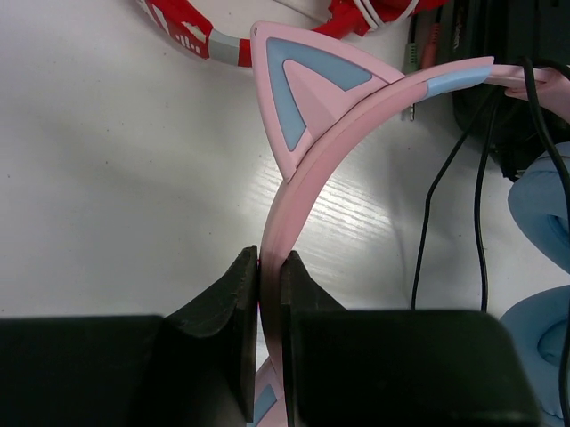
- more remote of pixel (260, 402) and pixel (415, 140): pixel (415, 140)
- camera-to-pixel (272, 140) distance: 11.7 cm
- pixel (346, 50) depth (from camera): 11.5 cm
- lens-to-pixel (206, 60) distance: 19.3 cm
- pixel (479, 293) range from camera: 25.2 cm
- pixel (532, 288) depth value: 26.1 cm
